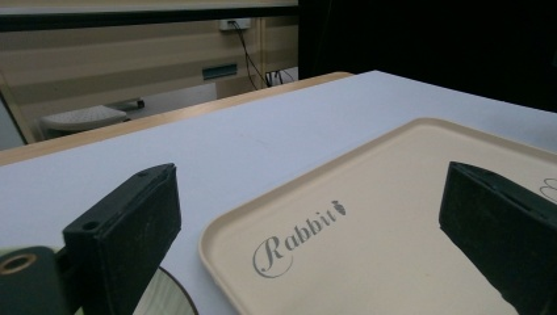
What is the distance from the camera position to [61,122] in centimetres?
144.7

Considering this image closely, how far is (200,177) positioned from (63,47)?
1.101m

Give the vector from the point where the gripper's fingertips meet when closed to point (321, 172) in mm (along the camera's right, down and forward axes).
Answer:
(34, 8, 181)

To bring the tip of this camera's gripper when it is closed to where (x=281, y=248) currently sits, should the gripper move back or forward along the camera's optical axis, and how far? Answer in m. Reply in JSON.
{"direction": "forward", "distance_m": 0.102}

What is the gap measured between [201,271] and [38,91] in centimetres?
122.9

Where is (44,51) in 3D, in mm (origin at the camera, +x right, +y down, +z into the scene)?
(-832, -376, 1002)

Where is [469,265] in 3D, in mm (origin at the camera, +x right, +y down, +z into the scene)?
(138, 78, 204)

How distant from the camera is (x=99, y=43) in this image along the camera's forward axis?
3.599 ft

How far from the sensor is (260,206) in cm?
25.1

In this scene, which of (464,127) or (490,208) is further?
(464,127)

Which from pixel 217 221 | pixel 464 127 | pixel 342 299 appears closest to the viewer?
pixel 342 299

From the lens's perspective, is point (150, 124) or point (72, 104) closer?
point (150, 124)

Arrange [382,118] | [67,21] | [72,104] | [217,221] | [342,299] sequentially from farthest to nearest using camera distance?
[72,104] → [67,21] → [382,118] → [217,221] → [342,299]

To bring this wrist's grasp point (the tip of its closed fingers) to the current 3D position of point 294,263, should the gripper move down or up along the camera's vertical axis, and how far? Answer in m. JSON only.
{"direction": "down", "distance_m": 0.068}

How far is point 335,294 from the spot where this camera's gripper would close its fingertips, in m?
0.111

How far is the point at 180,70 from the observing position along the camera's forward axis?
4.436 feet

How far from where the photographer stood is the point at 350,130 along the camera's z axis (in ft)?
1.314

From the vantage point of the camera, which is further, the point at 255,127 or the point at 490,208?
the point at 255,127

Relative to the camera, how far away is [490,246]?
0.247 feet

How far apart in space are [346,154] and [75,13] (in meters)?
0.925

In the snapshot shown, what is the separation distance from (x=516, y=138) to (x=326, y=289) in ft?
1.210

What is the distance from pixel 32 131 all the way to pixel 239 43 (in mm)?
977

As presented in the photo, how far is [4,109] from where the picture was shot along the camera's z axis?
0.986 m

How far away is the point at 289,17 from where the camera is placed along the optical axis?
1.567 meters

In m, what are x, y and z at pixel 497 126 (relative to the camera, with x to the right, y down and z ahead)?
(0.322, -0.046, 0.417)

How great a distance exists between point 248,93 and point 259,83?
1.123m

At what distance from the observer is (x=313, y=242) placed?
22.2 centimetres
